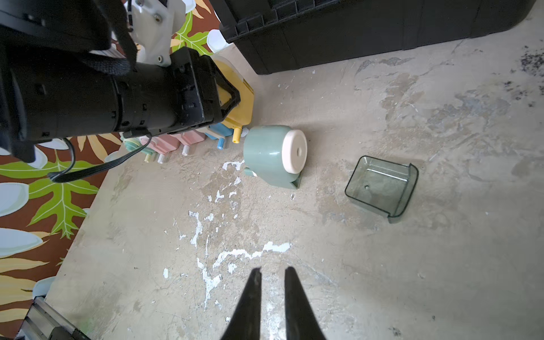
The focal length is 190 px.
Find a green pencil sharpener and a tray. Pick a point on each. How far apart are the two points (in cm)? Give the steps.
Green pencil sharpener: at (271, 156), depth: about 21.7 cm
Tray: at (381, 186), depth: about 22.2 cm
Offset in the image plane: about 13.3 cm
Depth offset = 22.2 - 21.7 = 0.5 cm
Total distance = sqrt(offset in the image plane^2 + depth offset^2) = sqrt(13.3^2 + 0.5^2) = 13.3 cm
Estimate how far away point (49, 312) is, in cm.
45.8
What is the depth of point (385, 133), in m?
0.245
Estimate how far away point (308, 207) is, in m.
0.255
